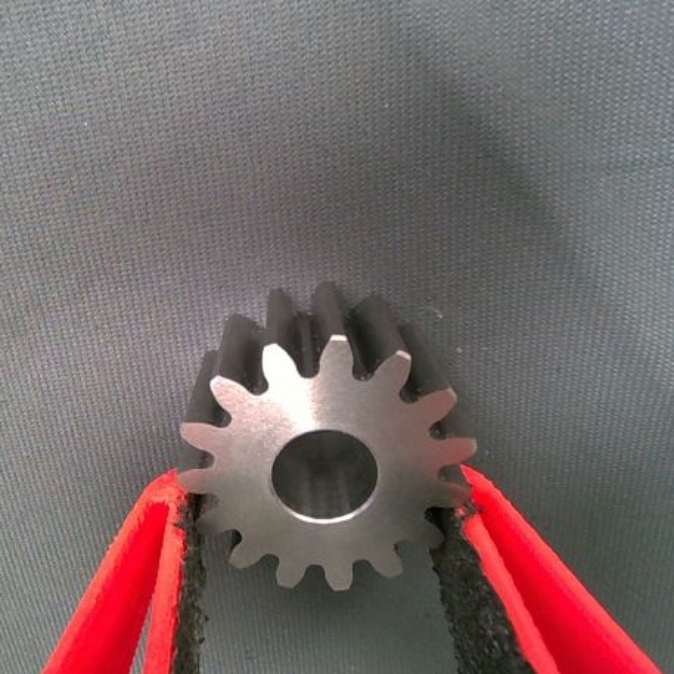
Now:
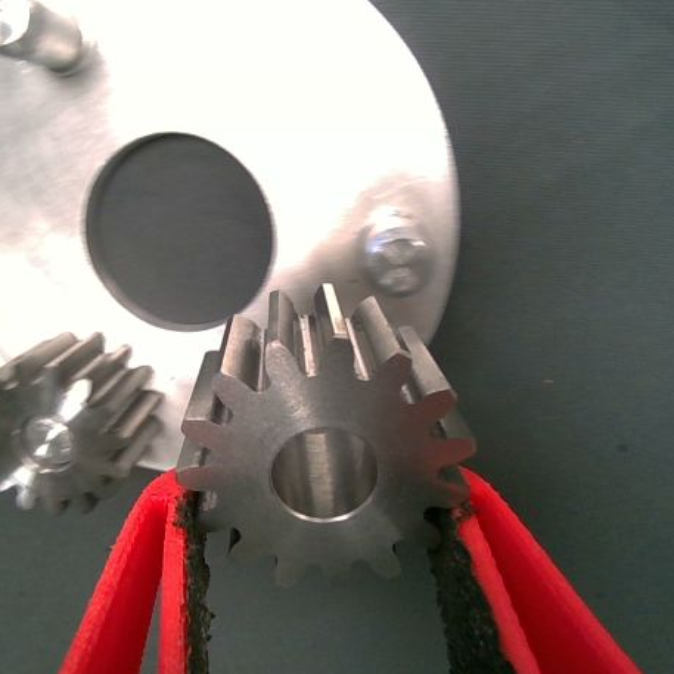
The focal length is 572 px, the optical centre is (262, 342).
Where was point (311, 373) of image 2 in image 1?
moved
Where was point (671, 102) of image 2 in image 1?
out of view
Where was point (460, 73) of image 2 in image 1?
out of view
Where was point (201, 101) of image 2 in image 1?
out of view
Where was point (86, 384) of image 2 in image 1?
out of view
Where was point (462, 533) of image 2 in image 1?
on the gripper
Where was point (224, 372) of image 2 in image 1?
moved
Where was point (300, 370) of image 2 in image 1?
moved
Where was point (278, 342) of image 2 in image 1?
moved
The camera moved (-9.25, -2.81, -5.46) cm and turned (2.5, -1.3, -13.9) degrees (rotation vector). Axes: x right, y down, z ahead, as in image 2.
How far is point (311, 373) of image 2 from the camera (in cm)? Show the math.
Same point in image 1: it moved, so can't triangulate
Depth by eye ≈ 7.7 cm
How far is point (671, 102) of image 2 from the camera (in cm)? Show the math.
Same point in image 1: out of view, so can't triangulate
Depth by eye ≈ 12.4 cm
